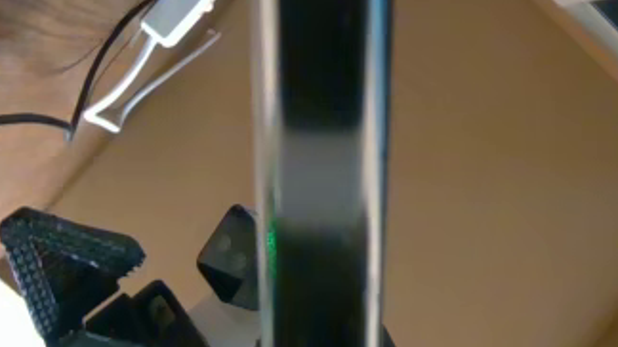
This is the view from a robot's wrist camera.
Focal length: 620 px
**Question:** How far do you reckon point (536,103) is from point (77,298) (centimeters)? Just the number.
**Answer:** 77.0

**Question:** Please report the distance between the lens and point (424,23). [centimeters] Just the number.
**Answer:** 88.9

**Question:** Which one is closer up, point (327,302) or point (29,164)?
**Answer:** point (327,302)

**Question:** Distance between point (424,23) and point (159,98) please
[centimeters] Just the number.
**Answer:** 39.3

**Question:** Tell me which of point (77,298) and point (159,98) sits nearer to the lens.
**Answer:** point (77,298)

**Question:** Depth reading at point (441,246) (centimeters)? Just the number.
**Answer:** 93.2

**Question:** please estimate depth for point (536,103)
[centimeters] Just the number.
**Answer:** 92.1

